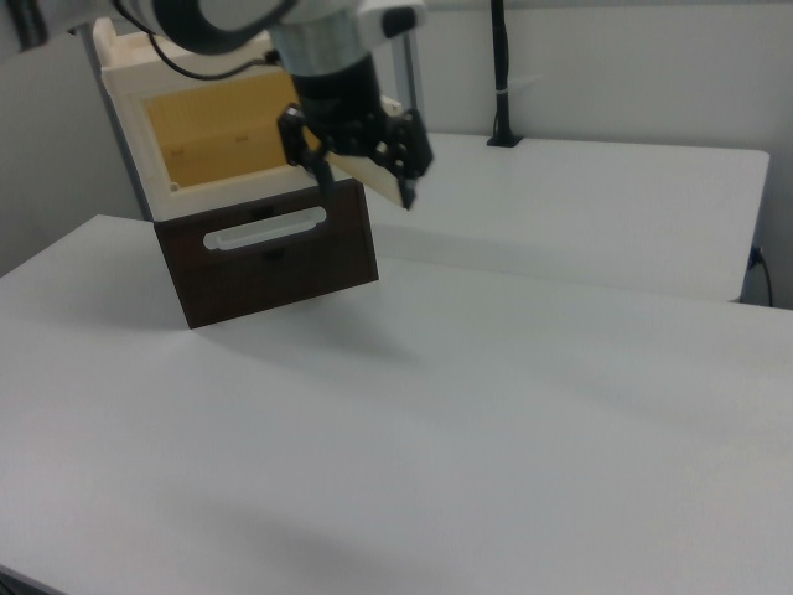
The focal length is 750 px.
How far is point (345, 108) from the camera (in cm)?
65.9
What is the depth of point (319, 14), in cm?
59.1
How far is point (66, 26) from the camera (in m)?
0.583
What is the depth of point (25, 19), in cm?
55.6
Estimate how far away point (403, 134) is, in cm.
68.2
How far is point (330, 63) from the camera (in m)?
0.621
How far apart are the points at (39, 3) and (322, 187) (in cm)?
30.7
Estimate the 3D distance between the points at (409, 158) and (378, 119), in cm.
4.5
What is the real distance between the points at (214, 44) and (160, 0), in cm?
4.6
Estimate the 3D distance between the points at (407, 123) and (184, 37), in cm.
21.7
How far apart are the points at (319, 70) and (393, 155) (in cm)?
12.3
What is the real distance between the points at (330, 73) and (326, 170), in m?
0.136
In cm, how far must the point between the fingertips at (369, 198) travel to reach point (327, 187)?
4.5
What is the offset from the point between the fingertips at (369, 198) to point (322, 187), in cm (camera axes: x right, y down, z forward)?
-4.9, -1.1, -0.2
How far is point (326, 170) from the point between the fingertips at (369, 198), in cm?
5.3
